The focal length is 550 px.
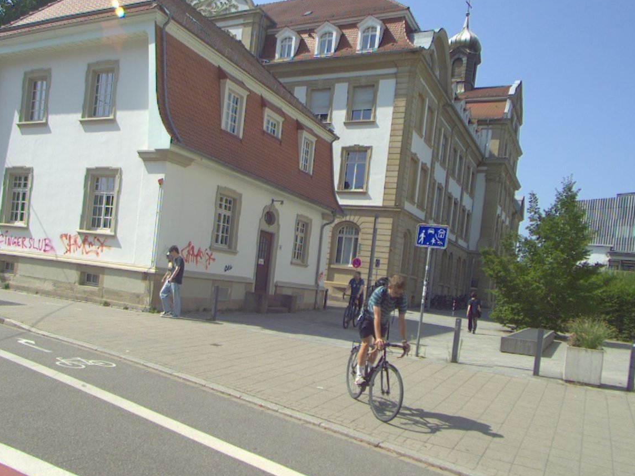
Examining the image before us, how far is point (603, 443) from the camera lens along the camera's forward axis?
6.70m

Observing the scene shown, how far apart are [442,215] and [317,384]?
3991cm

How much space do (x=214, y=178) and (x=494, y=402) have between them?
11.2m

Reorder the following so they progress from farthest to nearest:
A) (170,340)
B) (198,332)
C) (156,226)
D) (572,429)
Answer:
(156,226) > (198,332) > (170,340) > (572,429)

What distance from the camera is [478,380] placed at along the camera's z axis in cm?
976

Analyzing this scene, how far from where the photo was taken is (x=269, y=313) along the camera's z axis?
742 inches

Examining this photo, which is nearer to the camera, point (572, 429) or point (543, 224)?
point (572, 429)

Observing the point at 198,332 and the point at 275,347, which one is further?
the point at 198,332

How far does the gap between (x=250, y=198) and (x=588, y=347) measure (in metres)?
11.5

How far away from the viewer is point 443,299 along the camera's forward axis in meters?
44.8

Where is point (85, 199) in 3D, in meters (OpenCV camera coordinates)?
(-6.95, -1.12, 16.02)

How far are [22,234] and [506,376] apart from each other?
14.9 metres

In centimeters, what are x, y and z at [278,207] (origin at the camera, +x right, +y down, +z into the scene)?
(-148, -109, 2069)

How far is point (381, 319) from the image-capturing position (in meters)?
7.05

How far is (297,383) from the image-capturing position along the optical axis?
8074mm

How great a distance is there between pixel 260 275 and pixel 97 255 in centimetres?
628

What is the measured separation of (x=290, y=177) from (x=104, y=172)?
750cm

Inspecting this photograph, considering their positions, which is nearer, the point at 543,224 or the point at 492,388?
the point at 492,388

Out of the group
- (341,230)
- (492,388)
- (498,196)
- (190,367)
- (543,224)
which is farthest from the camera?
(498,196)

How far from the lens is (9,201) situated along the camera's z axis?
17.7 meters

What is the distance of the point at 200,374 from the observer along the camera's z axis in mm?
7948

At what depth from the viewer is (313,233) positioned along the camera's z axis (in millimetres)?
23512

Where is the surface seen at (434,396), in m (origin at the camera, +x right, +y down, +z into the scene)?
(1.74, 2.29, 8.24)
